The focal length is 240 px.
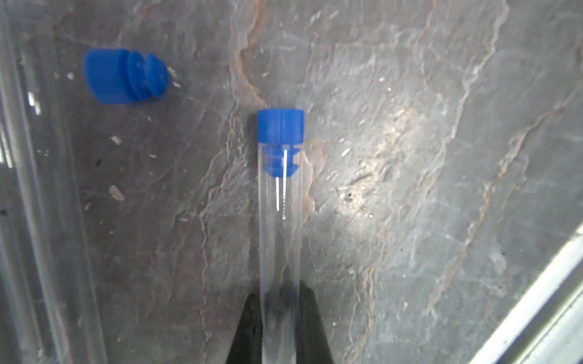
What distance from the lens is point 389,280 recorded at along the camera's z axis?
0.099 m

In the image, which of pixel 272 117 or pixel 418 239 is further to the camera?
pixel 418 239

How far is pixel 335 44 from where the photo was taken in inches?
3.21

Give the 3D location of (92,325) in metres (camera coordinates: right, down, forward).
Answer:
(-0.083, 0.056, 0.095)

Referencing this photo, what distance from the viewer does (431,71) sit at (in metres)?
0.085

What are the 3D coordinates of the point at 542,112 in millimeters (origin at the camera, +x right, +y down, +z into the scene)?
(89, -23, 90)

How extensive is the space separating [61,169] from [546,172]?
180 millimetres

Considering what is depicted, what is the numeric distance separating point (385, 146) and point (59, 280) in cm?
13.7

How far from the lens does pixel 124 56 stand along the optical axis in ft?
0.225

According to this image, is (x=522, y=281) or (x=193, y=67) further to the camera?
(x=522, y=281)

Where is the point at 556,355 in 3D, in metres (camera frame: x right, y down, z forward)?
(0.110, 0.068, 0.110)

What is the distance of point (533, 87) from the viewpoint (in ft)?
0.289

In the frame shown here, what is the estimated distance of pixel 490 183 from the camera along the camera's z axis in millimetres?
94

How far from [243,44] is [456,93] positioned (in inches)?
2.99

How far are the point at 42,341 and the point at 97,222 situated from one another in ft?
0.189

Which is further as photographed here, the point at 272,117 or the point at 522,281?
the point at 522,281

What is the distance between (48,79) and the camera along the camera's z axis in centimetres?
7.7

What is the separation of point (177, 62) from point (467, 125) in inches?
4.11

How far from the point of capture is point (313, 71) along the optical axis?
0.083 metres

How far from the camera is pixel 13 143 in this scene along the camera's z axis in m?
0.080

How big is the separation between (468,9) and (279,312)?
122mm
